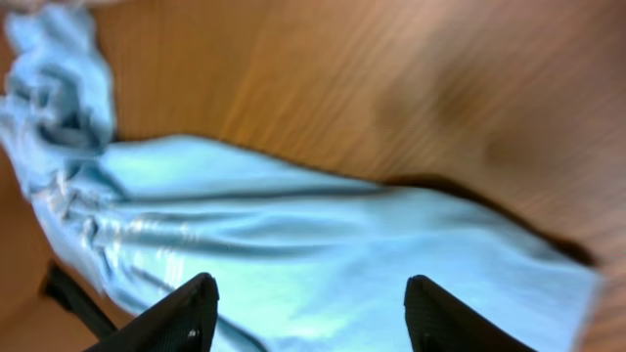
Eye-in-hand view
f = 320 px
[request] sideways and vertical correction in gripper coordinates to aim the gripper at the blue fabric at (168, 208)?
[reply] Left by 13.7 cm / down by 8.4 cm
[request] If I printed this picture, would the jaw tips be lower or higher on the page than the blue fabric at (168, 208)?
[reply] Lower
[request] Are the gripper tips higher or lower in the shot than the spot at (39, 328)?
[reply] Higher
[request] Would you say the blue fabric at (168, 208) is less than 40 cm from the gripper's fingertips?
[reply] Yep
